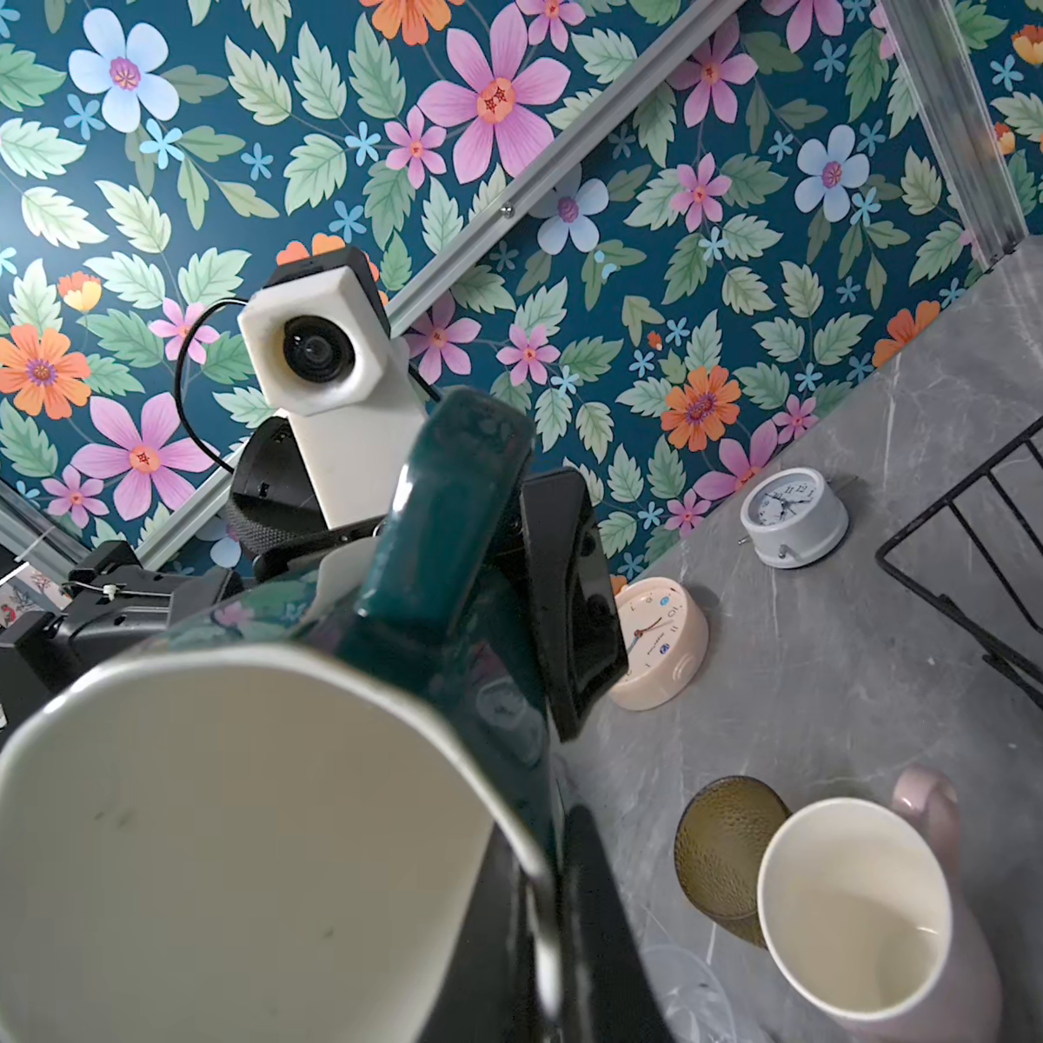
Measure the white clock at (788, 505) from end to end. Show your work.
True span ≈ 8.9 cm
Edges: (773, 474), (816, 560)
Apparent span = √((816 − 773)² + (560 − 474)²) = 96 px
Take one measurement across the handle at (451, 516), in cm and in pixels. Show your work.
True span ≈ 1.7 cm
Edges: (394, 493), (493, 534)
Apparent span = √((493 − 394)² + (534 − 493)²) = 107 px
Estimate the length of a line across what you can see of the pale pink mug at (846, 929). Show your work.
True span ≈ 8.0 cm
Edges: (768, 948), (963, 902)
Apparent span = √((963 − 768)² + (948 − 902)²) = 200 px
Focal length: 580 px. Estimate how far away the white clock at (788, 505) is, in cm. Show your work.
Distance from the camera = focal length × true span ÷ apparent span = 580 × 8.9 ÷ 96 = 53.8 cm
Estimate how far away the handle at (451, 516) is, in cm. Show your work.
Distance from the camera = focal length × true span ÷ apparent span = 580 × 1.7 ÷ 107 = 9.2 cm
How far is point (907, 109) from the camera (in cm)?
64.6
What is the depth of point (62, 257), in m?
0.570
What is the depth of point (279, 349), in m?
0.177
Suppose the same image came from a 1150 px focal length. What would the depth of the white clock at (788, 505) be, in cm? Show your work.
Distance from the camera = focal length × true span ÷ apparent span = 1150 × 8.9 ÷ 96 = 106.6 cm
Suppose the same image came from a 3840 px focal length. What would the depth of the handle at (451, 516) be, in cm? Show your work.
Distance from the camera = focal length × true span ÷ apparent span = 3840 × 1.7 ÷ 107 = 61.0 cm
